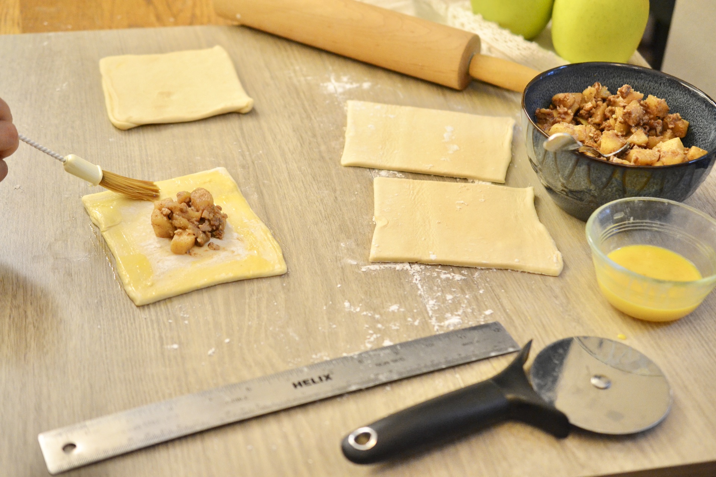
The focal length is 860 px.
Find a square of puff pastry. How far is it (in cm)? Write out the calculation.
Pixel: (192, 267)
Edge pixels: (102, 236), (280, 247)
Span in the image = √((280 − 102)² + (247 − 236)²) = 178 px
Physical span ≈ 13.4 cm
Depth = focal length × physical span / span in the image = 860 × 13.4 / 178 = 64.7 cm
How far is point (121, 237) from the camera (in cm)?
64.7
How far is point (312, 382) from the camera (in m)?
0.556
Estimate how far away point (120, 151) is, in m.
0.752
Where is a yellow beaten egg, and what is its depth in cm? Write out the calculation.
Pixel: (644, 290)
Edge pixels: (597, 273), (702, 298)
Span in the image = √((702 − 597)² + (298 − 273)²) = 108 px
Physical span ≈ 7.5 cm
Depth = focal length × physical span / span in the image = 860 × 7.5 / 108 = 59.7 cm
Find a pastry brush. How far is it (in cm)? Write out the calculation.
Pixel: (101, 175)
Edge pixels: (18, 136), (157, 196)
Span in the image = √((157 − 18)² + (196 − 136)²) = 151 px
Physical span ≈ 11.6 cm
Depth = focal length × physical span / span in the image = 860 × 11.6 / 151 = 66.1 cm
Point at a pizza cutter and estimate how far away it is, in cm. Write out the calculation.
Pixel: (542, 405)
Edge pixels: (344, 439), (662, 373)
Span in the image = √((662 − 344)² + (439 − 373)²) = 325 px
Physical span ≈ 20.2 cm
Depth = focal length × physical span / span in the image = 860 × 20.2 / 325 = 53.5 cm
